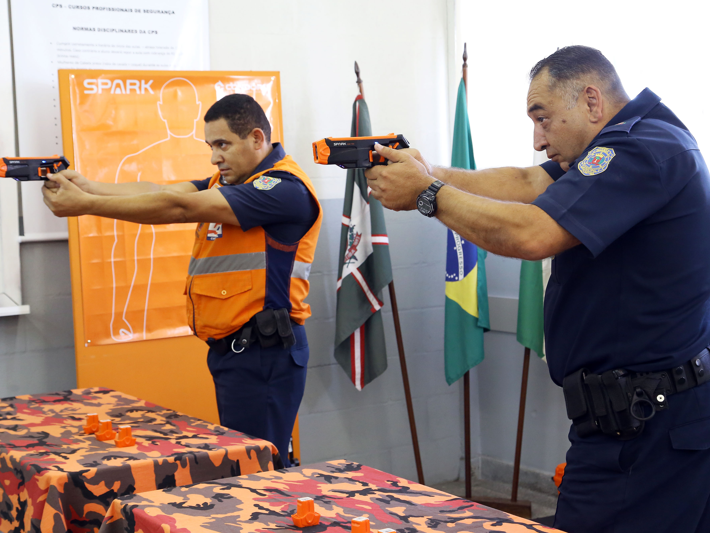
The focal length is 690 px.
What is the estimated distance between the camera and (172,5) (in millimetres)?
2740

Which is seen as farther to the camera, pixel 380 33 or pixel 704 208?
pixel 380 33

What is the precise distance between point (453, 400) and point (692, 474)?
2.31 metres

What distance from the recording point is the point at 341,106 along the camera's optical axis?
10.4 feet

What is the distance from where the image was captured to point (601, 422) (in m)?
1.30

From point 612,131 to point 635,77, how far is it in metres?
1.55

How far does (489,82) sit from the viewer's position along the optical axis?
10.9 ft

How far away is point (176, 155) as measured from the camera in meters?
2.60

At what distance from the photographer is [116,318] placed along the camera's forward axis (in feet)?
8.20

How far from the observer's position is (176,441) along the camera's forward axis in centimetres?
149

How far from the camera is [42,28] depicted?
8.23 ft

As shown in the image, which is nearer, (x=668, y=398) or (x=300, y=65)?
(x=668, y=398)

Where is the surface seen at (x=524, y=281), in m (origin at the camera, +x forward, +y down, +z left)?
(2.87, 0.06, -0.70)

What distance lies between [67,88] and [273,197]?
998 mm

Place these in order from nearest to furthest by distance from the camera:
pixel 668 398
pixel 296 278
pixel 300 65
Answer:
pixel 668 398, pixel 296 278, pixel 300 65

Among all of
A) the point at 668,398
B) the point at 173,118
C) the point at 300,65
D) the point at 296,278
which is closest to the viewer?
the point at 668,398

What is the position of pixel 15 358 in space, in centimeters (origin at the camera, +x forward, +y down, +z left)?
(257, 34, 127)

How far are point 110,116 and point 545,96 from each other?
169 centimetres

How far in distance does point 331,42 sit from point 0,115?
143 cm

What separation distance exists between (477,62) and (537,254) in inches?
94.0

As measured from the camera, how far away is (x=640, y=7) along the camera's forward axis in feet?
8.56

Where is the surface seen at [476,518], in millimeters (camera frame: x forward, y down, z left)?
(1019, 369, -178)

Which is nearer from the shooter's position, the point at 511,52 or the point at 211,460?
the point at 211,460
